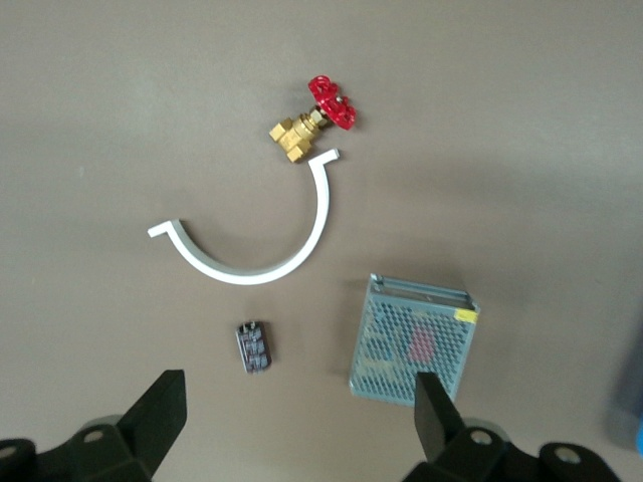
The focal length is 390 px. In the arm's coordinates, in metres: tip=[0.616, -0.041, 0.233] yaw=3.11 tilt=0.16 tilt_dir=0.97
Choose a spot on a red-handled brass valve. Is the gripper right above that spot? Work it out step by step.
Red-handled brass valve: at (295, 135)
Going straight down, the gripper lands at: (334, 256)
Offset right in the image: about -0.030 m
Offset up in the image: about 0.116 m
Image right, in the arm's axes = (cos(yaw), sin(yaw)) = (cos(3.11), sin(3.11)) = (-1.000, 0.032)
Image up, in the arm's axes = (-sin(yaw), cos(yaw)) = (-0.032, -1.000)
Move = offset right * image right + offset up * image up = -0.030 * (-1.000, 0.032) + 0.116 * (-0.032, -1.000) = (0.026, -0.117) m
Goal = tip + move = (0.616, -0.041) + (0.026, -0.117) = (0.642, -0.158) m
Length of the move = sqrt(0.026^2 + (-0.117)^2) = 0.120 m
Lined up (within 0.02 m)? 0.120 >= 0.02, so no
